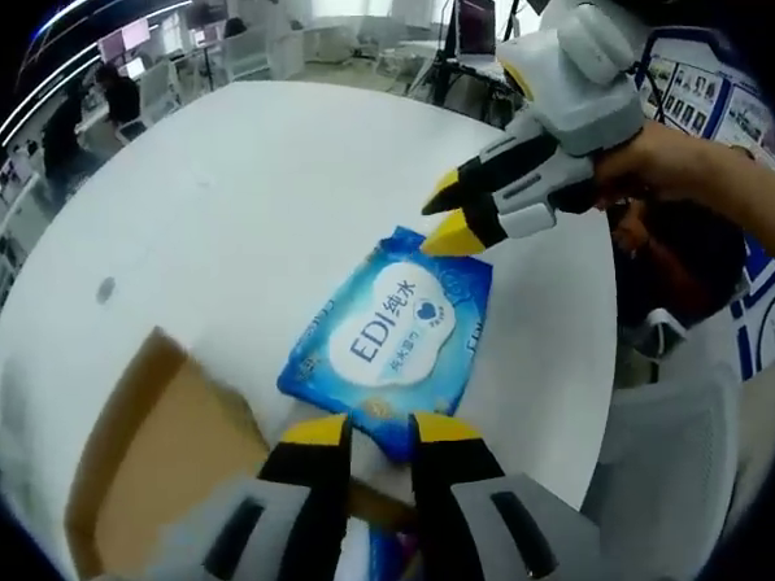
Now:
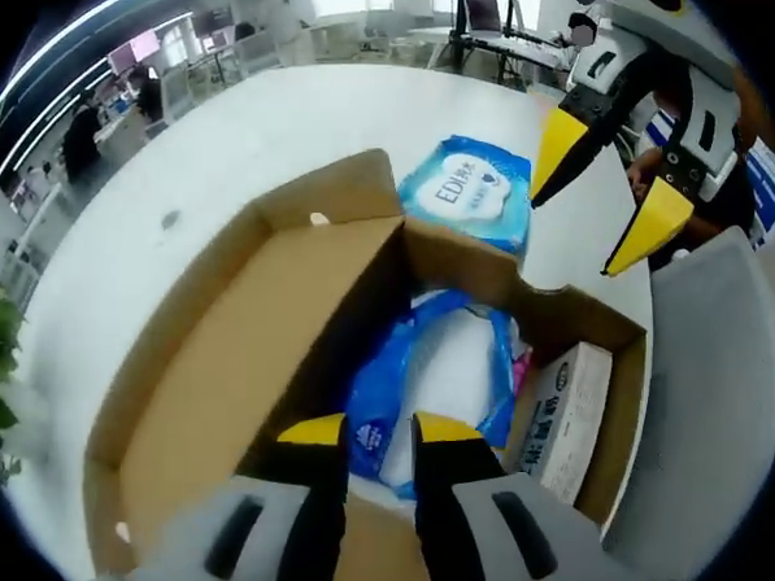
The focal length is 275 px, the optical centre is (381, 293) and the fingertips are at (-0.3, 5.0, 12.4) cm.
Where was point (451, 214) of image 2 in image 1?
[363, 380]
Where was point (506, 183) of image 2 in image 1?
[451, 316]
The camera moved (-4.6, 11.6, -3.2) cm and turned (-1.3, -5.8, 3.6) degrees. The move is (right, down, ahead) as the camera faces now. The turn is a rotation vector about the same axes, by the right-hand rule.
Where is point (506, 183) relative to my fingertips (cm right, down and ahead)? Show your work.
In image 1: (451, 316)
Lens distortion: too large to triangulate
Depth ~ 23.1 cm
Right of the camera ~ 12.2 cm
Down from the camera ~ -10.6 cm
Offset = (right, down, depth) - fingertips = (12.2, -10.6, 23.1) - (-0.3, 5.0, 12.4) = (12.5, -15.6, 10.7) cm
Would closing now pinch that exact spot? no
